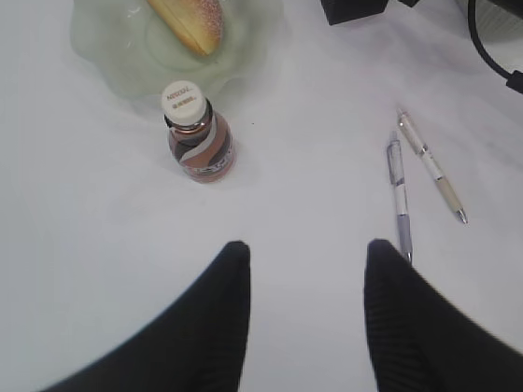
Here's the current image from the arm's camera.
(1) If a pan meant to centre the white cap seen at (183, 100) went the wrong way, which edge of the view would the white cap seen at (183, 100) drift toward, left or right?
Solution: left
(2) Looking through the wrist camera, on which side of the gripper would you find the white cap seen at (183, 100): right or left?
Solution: left
